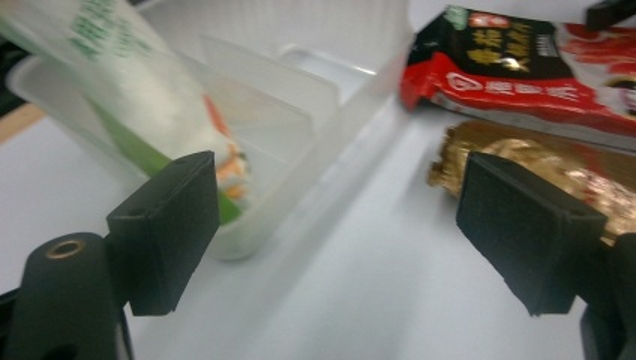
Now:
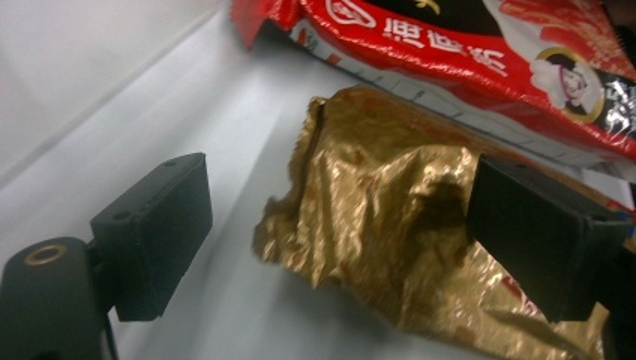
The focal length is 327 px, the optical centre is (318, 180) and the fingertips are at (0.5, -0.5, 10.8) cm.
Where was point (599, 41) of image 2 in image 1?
out of view
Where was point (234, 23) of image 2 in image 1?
[401, 99]
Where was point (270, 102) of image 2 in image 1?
[423, 135]
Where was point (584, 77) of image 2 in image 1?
out of view
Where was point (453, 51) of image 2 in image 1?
[535, 93]
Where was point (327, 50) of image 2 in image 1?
[453, 105]
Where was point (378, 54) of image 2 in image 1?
[483, 103]
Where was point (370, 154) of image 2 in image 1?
[477, 145]
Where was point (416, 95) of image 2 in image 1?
[513, 121]
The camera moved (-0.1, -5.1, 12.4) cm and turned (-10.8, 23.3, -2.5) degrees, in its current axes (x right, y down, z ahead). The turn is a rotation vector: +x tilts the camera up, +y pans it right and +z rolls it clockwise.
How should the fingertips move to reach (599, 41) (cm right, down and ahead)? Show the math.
In image 1: out of view, so can't triangulate
Depth ≈ 16.7 cm
Right of the camera ≈ 14.5 cm
Down from the camera ≈ -7.2 cm
Offset = (right, down, depth) - fingertips = (14.5, -7.2, 16.7) - (0.5, -0.5, 10.8) = (14.0, -6.7, 5.9) cm
Would closing now pinch that exact spot? no
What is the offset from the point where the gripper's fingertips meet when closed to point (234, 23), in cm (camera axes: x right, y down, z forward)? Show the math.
In image 1: (401, 99)
Lens distortion: small
Corrected for the turn = (401, 99) rotated by (10.8, -23.3, 2.5) degrees = (272, 32)
Disparity in x = 272 - 234 = 38 px
Pixels from centre = 272 - 318 = -46 px
Depth = (focal length · move right - pixels from centre · move ahead) / disparity = (327 · (-0.1) - (-46) · 12.4) / 38 = (-32.7 - (-570.4)) / 38 = 537.7 / 38 = 14.2 cm
Right of the camera = (x - centre x) · depth / focal length = (234 - 318) · 14.2 / 327 = -3.6 cm
Down from the camera = (y - centre y) · depth / focal length = (23 - 180) · 14.2 / 327 = -6.8 cm
Offset = (right, down, depth) - fingertips = (-3.6, -6.8, 14.2) - (0.5, -0.5, 10.8) = (-4.1, -6.3, 3.4) cm
Would closing now pinch that exact spot? no
